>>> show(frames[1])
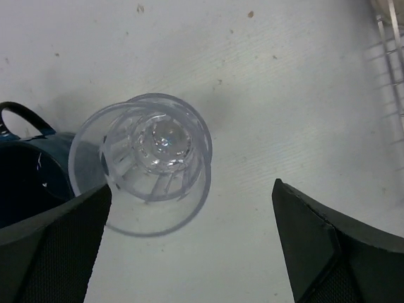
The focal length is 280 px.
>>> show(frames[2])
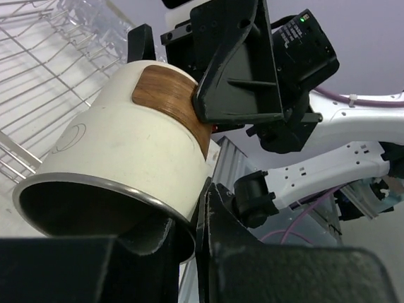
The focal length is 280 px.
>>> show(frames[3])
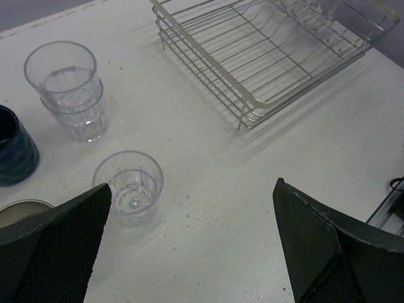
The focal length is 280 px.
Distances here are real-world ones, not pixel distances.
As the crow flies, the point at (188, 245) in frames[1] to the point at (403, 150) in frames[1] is 0.253 meters.
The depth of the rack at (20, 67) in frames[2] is 0.466 meters.
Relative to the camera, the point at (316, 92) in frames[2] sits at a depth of 0.357 meters.
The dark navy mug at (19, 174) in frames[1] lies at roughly 0.266 meters from the camera.
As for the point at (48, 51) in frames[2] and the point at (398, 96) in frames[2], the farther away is the point at (48, 51) in frames[2].
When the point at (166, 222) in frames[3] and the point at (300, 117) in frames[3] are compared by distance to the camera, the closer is the point at (166, 222) in frames[3].
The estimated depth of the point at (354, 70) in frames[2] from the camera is 0.605 meters.
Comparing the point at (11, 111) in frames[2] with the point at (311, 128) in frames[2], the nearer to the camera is the point at (311, 128) in frames[2].
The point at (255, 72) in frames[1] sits 0.272 meters from the camera.
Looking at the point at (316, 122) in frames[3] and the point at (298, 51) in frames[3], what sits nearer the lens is the point at (316, 122) in frames[3].
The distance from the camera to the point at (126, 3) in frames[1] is 0.266 meters.
